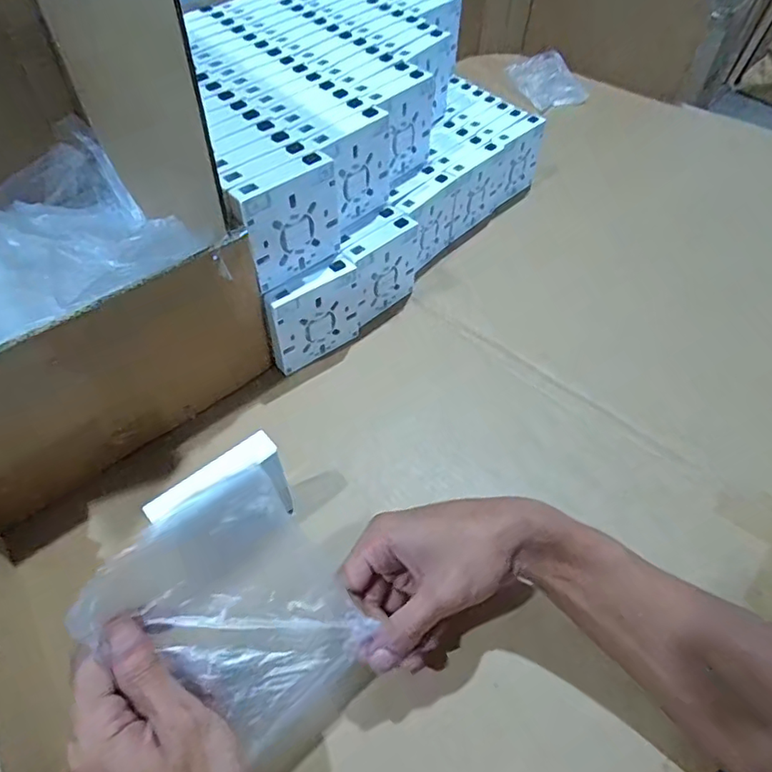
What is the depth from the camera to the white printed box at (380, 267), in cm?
53.4
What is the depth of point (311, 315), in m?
0.477
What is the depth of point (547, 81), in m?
0.842
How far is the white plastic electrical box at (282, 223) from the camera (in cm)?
43.6
